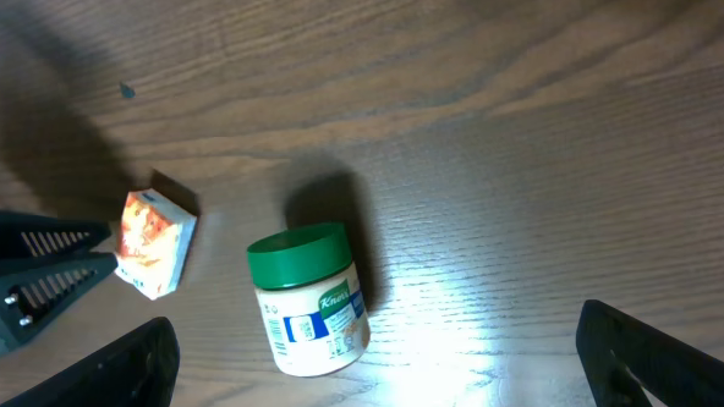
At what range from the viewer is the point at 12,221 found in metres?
0.29

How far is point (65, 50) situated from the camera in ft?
1.07

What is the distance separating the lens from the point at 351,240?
0.29m

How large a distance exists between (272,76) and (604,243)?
0.24m

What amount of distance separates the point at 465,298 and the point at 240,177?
0.19 m

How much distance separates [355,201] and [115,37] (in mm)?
229

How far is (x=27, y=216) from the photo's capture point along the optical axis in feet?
0.98

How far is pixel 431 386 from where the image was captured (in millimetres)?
292

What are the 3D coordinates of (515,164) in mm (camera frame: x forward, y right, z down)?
(243, 95, -24)

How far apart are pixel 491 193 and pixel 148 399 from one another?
214 mm

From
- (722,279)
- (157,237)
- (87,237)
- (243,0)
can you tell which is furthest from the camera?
(87,237)

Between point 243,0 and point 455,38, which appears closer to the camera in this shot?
point 455,38

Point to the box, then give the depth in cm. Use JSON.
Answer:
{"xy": [153, 246], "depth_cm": 30.2}

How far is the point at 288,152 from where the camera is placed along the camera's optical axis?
0.938ft

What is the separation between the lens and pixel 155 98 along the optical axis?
309mm

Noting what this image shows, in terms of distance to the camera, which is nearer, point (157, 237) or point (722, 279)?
point (722, 279)

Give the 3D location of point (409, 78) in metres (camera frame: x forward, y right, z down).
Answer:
(0.251, 0.030, -0.079)

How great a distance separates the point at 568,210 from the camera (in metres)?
0.24
